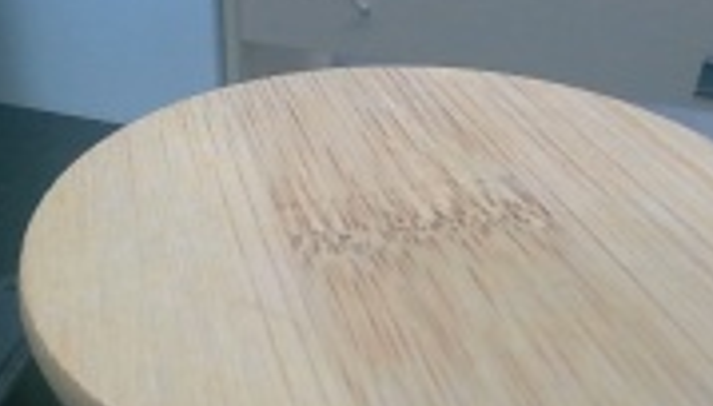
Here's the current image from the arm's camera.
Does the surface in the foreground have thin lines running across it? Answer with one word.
Yes

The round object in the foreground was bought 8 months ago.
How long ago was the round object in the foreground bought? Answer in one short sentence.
It was bought 8 months ago.

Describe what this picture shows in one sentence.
A round, light wooden disc with a grain pattern and a patch of darker flecks fills the foreground, with blurry grey and pale blue surfaces behind it.

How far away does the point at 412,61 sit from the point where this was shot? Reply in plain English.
The distance between the lens and the point at 412,61 is 150.8 centimetres.

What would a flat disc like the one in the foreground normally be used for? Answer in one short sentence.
It would normally be used as a lid to cover a container.

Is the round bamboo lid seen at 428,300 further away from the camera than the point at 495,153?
no

